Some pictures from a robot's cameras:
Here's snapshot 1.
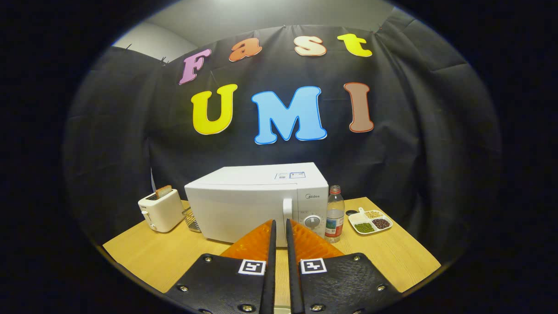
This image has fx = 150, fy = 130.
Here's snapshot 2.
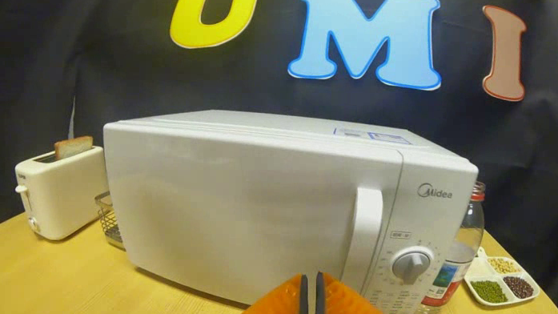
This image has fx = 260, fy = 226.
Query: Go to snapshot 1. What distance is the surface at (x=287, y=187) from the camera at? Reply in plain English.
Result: The camera is separated from the surface at (x=287, y=187) by 32.5 cm.
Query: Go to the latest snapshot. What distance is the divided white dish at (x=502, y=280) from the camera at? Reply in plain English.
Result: The range from the camera to the divided white dish at (x=502, y=280) is 25.8 cm.
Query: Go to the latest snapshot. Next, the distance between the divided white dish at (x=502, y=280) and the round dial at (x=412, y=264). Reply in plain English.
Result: Taking depth into account, the divided white dish at (x=502, y=280) and the round dial at (x=412, y=264) are 27.5 cm apart.
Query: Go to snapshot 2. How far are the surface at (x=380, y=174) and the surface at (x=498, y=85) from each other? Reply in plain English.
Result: A straight line from the surface at (x=380, y=174) to the surface at (x=498, y=85) would be 53.3 cm long.
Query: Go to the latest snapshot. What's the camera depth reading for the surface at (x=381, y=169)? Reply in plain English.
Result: The distance between the lens and the surface at (x=381, y=169) is 18.3 cm.
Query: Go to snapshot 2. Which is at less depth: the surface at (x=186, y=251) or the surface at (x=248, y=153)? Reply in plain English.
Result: Comparing how far the surface at (x=186, y=251) and the surface at (x=248, y=153) are from the camera, the nearer is the surface at (x=248, y=153).
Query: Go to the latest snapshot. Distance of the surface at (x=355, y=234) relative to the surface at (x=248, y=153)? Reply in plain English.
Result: The distance separating the surface at (x=248, y=153) and the surface at (x=355, y=234) is roughly 10.7 cm.
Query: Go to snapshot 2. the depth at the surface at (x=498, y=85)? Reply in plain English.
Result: The depth of the surface at (x=498, y=85) is 42.9 cm.
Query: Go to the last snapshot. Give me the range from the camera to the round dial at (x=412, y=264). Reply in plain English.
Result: The round dial at (x=412, y=264) has a depth from the camera of 18.9 cm.
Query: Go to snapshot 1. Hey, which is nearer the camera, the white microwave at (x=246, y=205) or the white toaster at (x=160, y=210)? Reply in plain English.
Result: Depth-wise, of the white microwave at (x=246, y=205) and the white toaster at (x=160, y=210), the nearer is the white microwave.
